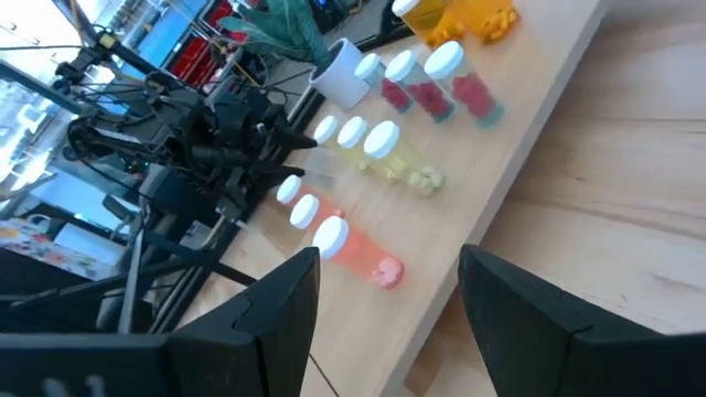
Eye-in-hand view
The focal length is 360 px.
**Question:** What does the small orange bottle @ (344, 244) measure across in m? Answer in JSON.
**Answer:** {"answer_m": 0.024}

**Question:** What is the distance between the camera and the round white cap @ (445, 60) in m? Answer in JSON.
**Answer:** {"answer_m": 0.234}

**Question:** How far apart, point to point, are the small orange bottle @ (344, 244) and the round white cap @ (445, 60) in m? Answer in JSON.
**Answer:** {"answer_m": 0.137}

